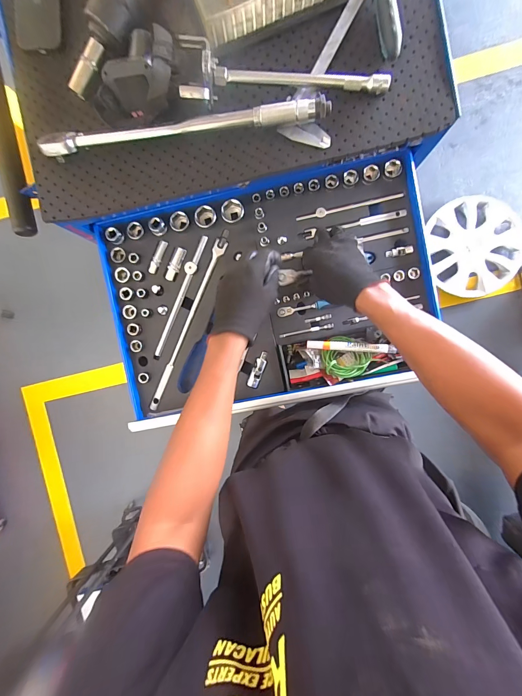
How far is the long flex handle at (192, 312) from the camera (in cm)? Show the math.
Endpoints: (226, 230), (153, 412)
Actual span ≈ 38.1 cm
Apparent span = √((226 - 153)² + (412 - 230)²) = 196 px
Focal length ≈ 300 px
Depth = focal length · actual span / apparent span = 300 · 38.1 / 196 = 58.3 cm
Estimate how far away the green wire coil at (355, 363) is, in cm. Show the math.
Endpoints: (321, 361), (387, 362)
Actual span ≈ 12.4 cm
Apparent span = √((387 - 321)² + (362 - 361)²) = 66 px
Depth = focal length · actual span / apparent span = 300 · 12.4 / 66 = 56.4 cm
